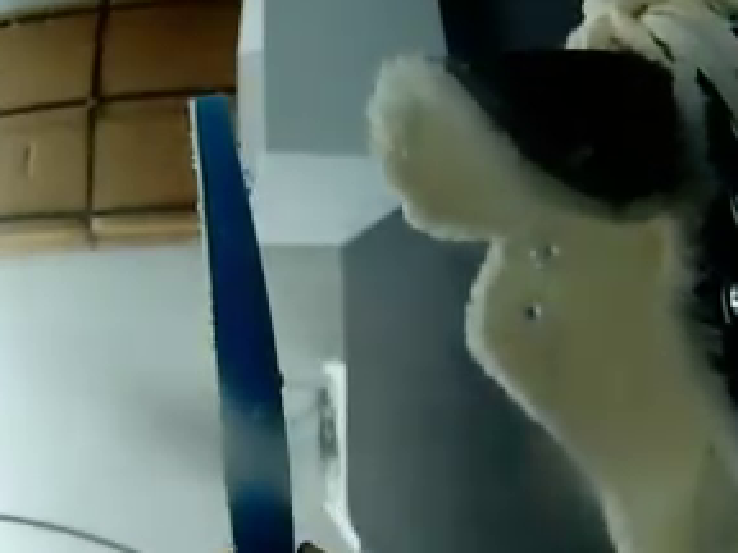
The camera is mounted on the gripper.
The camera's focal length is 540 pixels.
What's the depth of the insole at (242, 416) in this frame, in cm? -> 7.7 centimetres, roughly.
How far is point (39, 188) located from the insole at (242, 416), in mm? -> Approximately 1532 millimetres.
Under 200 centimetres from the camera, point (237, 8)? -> Yes.
